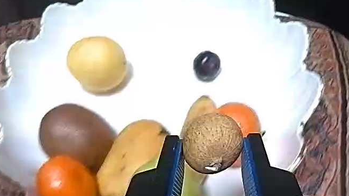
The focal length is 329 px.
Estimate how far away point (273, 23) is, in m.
0.303
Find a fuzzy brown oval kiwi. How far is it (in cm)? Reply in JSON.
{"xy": [73, 131], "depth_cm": 23.7}
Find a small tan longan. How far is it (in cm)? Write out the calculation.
Pixel: (212, 143)
Endpoints: (201, 114), (223, 171)
Size in pixels = √((223 - 201)² + (171 - 114)²) = 61 px
Real size ≈ 2.2 cm
Distance = focal length × real size / size in pixels = 329 × 2.2 / 61 = 11.9 cm
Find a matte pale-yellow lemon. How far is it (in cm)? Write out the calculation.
Pixel: (97, 64)
Endpoints: (79, 39), (118, 88)
Size in pixels = √((118 - 79)² + (88 - 39)²) = 63 px
Real size ≈ 6.0 cm
Distance = focal length × real size / size in pixels = 329 × 6.0 / 63 = 31.3 cm
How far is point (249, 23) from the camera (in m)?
0.322
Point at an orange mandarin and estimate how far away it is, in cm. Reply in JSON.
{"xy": [65, 183], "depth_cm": 19.7}
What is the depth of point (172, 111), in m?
0.304
